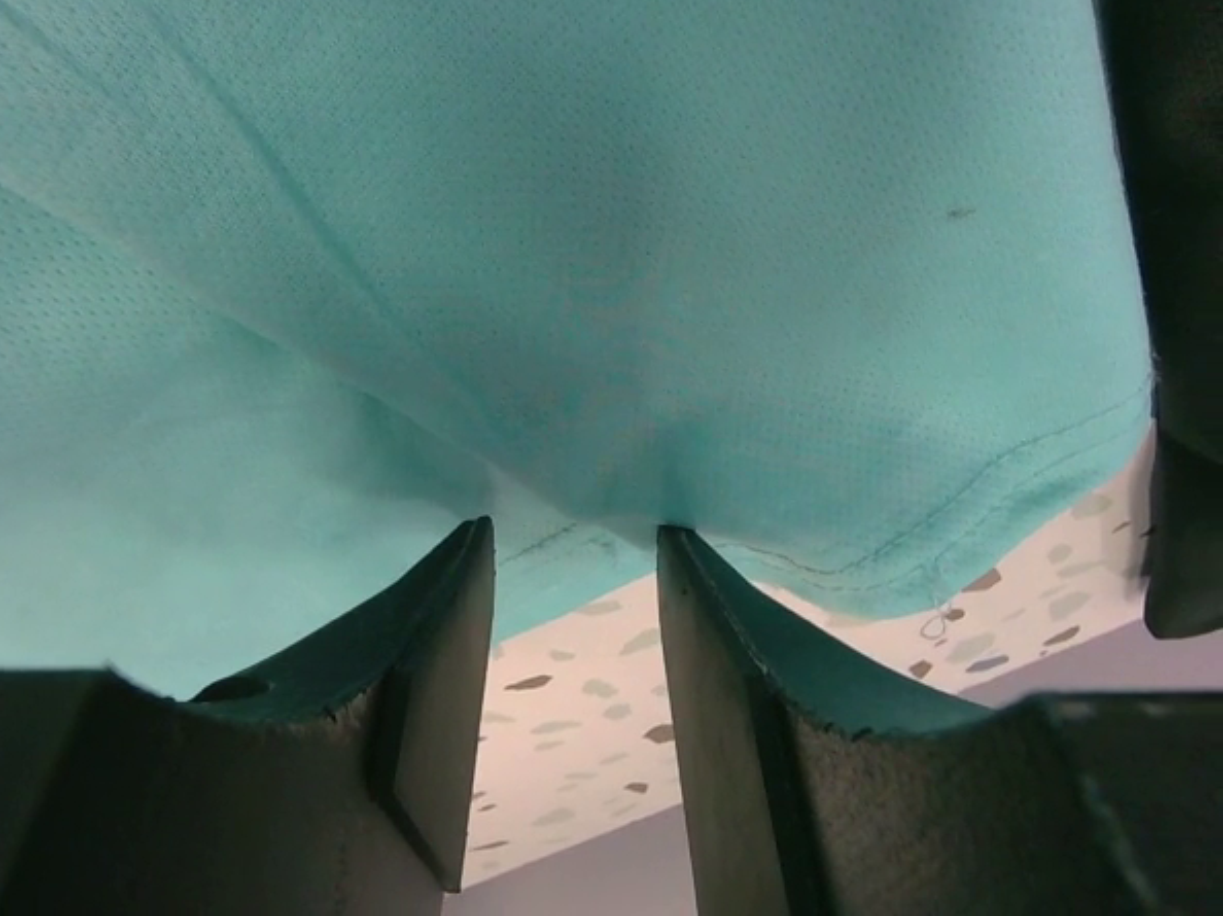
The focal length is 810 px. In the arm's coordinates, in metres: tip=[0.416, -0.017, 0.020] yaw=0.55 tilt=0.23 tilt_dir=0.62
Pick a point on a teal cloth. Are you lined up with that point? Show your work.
Teal cloth: pixel (328, 245)
Going straight down, the gripper lands at: (567, 510)
Offset right in the picture ≈ -0.029 m
Offset up in the picture ≈ 0.065 m
Picture right, in the arm's axes = (cos(yaw), sin(yaw)) = (cos(0.55), sin(0.55)) = (0.853, 0.523)
Picture up, in the arm's axes = (-sin(yaw), cos(yaw)) = (-0.523, 0.853)
Move = offset right × picture right + offset up × picture up = -0.029 × (0.853, 0.523) + 0.065 × (-0.523, 0.853) = (-0.059, 0.040) m
Target = tip + move = (0.416, -0.017) + (-0.059, 0.040) = (0.357, 0.023) m
Distance to move = √((-0.059)² + 0.040²) = 0.071 m
Lined up (within 0.02 m)? 0.071 ≥ 0.02, so no
